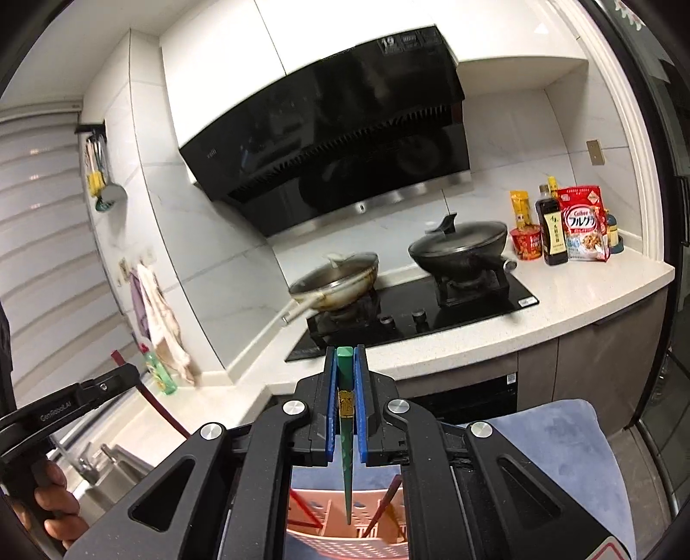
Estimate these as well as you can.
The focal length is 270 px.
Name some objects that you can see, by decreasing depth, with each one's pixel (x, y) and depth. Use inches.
1. black gas stove: [428, 305], 32.1 in
2. green dish soap bottle: [164, 382], 32.1 in
3. white towel: [164, 329], 27.9 in
4. dark sauce bottle: [554, 250], 26.9 in
5. black wok with lid: [461, 253], 25.5 in
6. black range hood: [368, 120], 25.4 in

